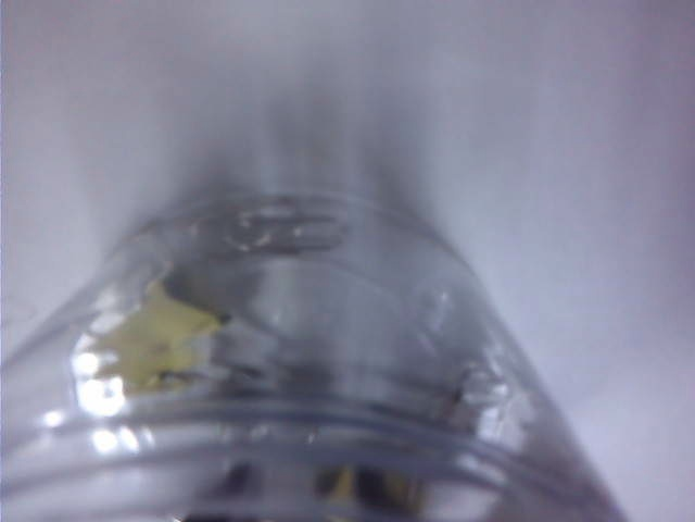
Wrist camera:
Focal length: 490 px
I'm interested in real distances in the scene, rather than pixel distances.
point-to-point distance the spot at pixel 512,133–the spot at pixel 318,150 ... 1.4 inches
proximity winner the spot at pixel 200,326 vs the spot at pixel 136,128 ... the spot at pixel 136,128
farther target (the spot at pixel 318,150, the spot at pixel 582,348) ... the spot at pixel 582,348
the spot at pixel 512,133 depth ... 3.5 inches
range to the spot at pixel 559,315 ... 4.1 inches
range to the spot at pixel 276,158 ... 3.5 inches
